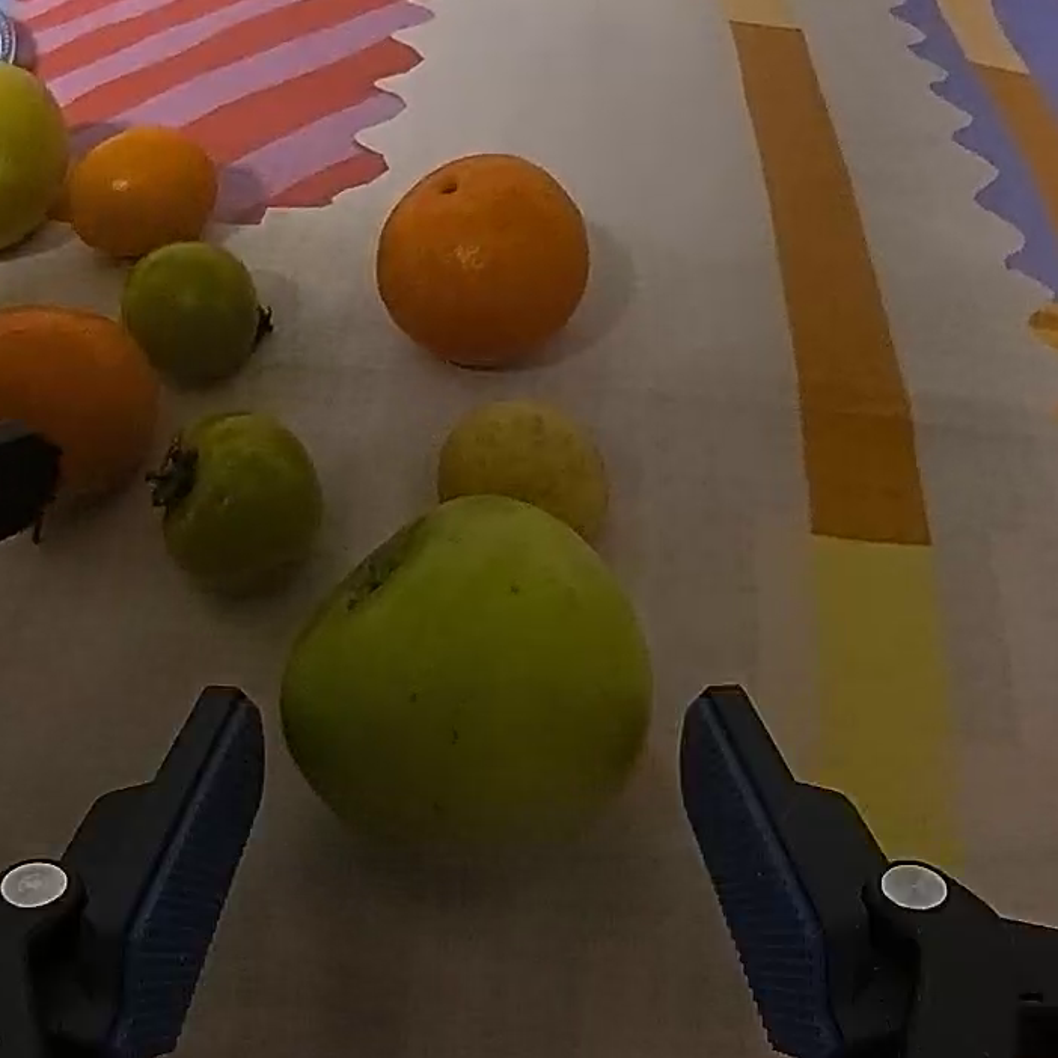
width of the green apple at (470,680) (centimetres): 5
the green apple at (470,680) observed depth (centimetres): 10
